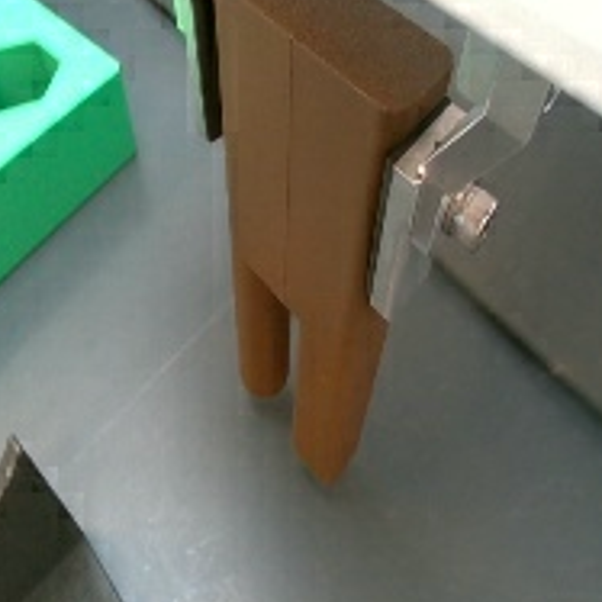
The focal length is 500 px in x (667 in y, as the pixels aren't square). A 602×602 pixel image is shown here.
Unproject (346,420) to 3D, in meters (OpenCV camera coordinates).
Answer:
(0.016, 0.033, 0.185)

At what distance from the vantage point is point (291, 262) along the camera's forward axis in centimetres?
15.4

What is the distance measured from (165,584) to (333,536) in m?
0.074

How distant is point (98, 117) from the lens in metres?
0.286

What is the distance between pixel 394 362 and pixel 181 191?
152 millimetres

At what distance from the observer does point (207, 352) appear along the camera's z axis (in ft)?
0.861

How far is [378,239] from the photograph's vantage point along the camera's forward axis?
0.409 ft

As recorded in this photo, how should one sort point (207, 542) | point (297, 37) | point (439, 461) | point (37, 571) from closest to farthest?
point (297, 37), point (37, 571), point (207, 542), point (439, 461)

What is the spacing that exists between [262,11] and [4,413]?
206mm

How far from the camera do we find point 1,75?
0.973ft

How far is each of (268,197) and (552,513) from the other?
0.180 m

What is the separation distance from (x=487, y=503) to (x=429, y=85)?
0.175 m

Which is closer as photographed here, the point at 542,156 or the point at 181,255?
the point at 542,156

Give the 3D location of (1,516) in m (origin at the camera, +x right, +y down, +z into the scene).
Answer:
(-0.100, 0.054, 0.164)

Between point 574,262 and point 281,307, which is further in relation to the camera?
point 574,262

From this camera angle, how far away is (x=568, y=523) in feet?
0.767

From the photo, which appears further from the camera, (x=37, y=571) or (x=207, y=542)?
(x=207, y=542)

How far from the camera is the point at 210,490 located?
9.07 inches

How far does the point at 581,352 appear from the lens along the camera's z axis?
0.833 feet

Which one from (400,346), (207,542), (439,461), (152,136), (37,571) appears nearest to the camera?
(37,571)

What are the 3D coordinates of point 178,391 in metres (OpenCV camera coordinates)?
(-0.062, 0.034, 0.252)

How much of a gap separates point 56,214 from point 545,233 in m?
0.270

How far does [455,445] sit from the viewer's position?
0.811 ft
